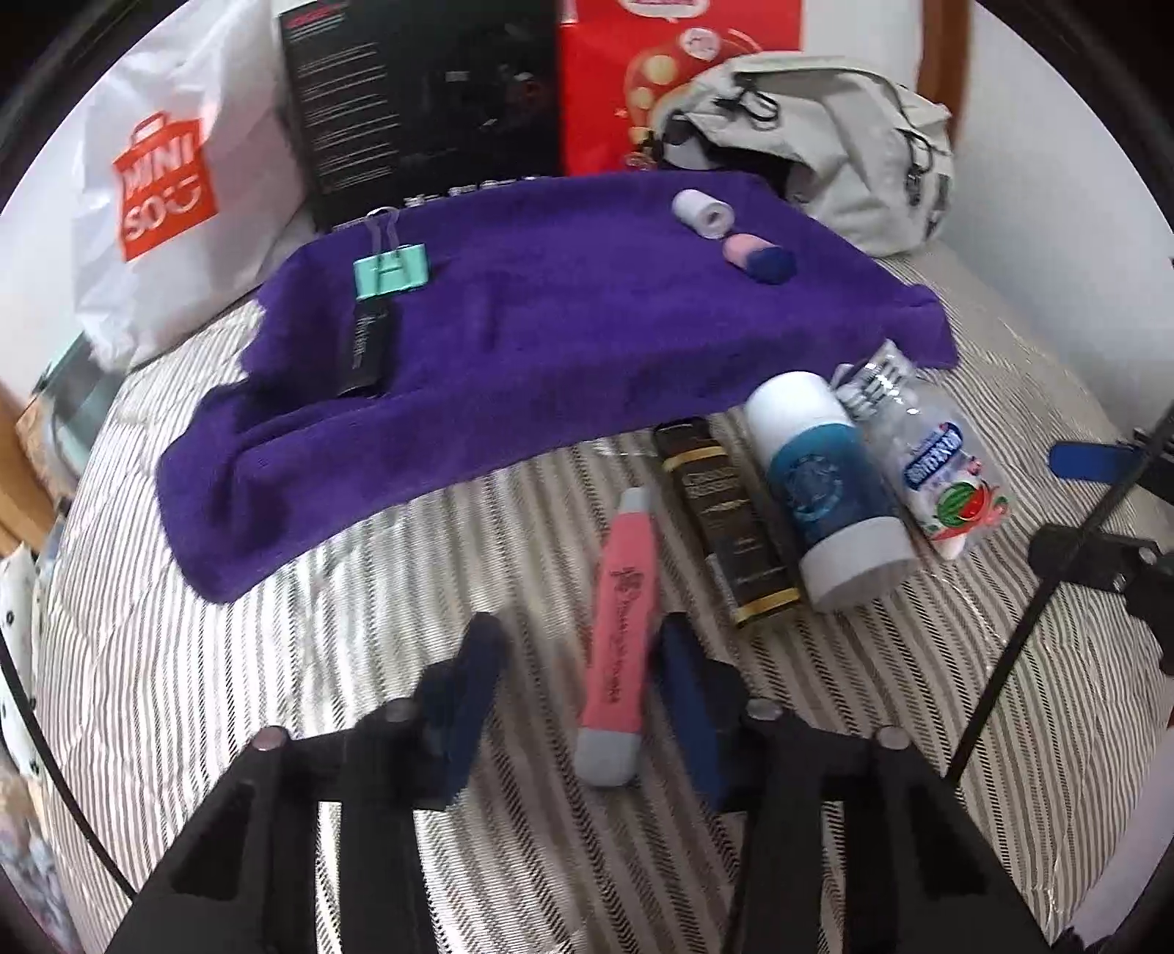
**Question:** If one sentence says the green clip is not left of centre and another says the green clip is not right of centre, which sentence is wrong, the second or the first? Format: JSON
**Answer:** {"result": "the first"}

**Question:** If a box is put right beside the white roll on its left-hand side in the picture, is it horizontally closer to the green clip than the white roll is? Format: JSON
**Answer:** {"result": "yes"}

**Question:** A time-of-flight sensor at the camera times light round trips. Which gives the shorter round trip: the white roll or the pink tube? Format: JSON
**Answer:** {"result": "the pink tube"}

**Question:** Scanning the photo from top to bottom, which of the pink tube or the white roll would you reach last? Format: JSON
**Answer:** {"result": "the pink tube"}

